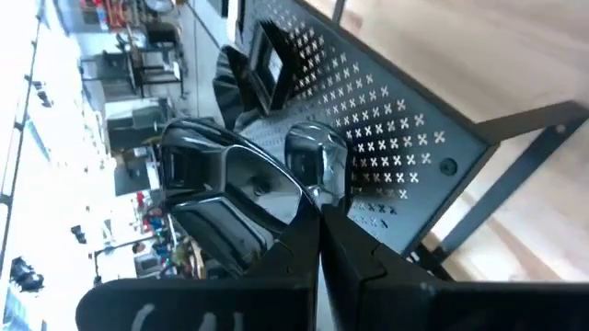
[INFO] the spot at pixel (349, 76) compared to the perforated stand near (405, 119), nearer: the perforated stand near (405, 119)
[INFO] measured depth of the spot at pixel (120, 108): 3.8 m
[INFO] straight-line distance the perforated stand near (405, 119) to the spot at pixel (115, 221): 4.2 m
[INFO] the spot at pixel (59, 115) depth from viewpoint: 3.6 m
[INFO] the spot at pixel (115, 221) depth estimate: 3.6 m
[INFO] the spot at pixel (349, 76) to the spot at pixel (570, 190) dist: 0.2 m
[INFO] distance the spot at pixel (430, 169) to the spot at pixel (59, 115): 4.5 m
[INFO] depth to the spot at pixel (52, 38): 3.5 m
